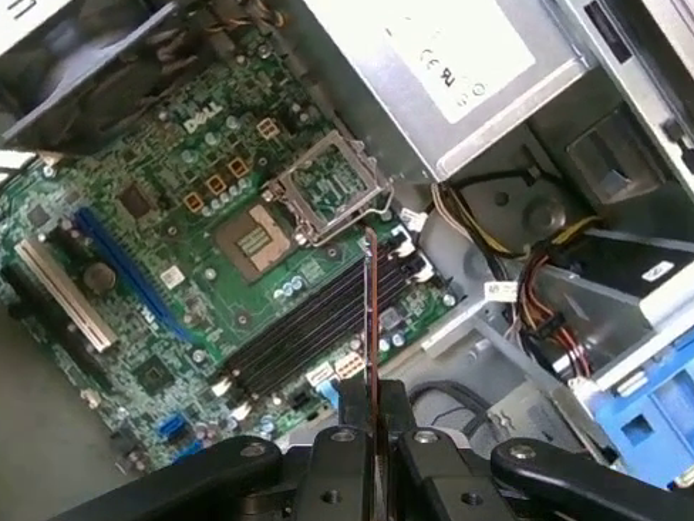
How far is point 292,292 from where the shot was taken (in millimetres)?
375

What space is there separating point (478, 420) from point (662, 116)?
0.757 ft

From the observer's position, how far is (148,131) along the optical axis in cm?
35.6

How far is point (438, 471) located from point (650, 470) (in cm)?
18.1

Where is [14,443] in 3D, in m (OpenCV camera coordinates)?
(-0.183, 0.101, 0.305)

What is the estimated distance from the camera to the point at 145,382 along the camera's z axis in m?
0.378

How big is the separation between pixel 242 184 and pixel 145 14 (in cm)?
14.6

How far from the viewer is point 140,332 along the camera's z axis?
0.373 m

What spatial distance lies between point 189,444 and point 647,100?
1.103 ft

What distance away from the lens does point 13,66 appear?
0.214m

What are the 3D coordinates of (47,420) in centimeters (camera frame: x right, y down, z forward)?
(-18.3, 9.8, 33.9)

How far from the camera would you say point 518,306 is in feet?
1.158

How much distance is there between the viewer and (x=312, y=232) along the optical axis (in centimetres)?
36.7

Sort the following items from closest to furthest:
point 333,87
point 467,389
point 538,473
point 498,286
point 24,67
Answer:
point 538,473 < point 24,67 < point 333,87 < point 498,286 < point 467,389

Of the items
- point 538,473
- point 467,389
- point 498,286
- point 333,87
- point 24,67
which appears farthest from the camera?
point 467,389

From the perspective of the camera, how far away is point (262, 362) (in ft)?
1.231

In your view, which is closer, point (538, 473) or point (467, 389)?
point (538, 473)

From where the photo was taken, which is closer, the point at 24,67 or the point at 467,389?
the point at 24,67

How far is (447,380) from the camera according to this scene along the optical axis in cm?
40.3

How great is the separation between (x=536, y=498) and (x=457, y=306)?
295 mm

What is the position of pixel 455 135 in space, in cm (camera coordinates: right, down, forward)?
(4.4, -5.0, 22.7)

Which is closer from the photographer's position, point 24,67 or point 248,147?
point 24,67

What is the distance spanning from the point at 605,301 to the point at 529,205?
5.01 inches
